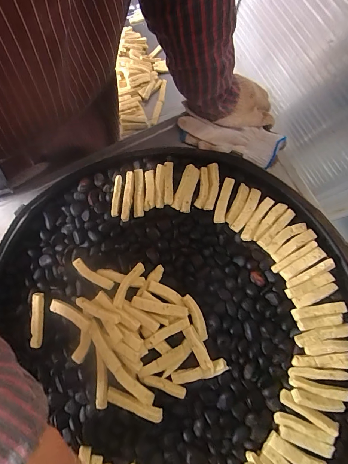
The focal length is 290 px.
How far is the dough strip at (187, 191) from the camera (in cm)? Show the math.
Endpoints: (193, 165), (179, 211)
Actual size: about 7.6 cm
Size in pixels = sqrt((193 - 179)^2 + (211 - 165)^2) = 48 px
Depth = focal length * actual size / size in pixels = 290 * 7.6 / 48 = 45.9 cm
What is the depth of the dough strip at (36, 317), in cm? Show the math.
Endpoints: (38, 292), (36, 349)
Actual size: about 8.3 cm
Size in pixels = sqrt((38 - 36)^2 + (349 - 292)^2) = 57 px
Depth = focal length * actual size / size in pixels = 290 * 8.3 / 57 = 42.2 cm
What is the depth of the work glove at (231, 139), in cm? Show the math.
Endpoints: (177, 120), (278, 153)
Actual size: about 18.7 cm
Size in pixels = sqrt((278 - 177)^2 + (153 - 120)^2) = 106 px
Depth = focal length * actual size / size in pixels = 290 * 18.7 / 106 = 51.2 cm
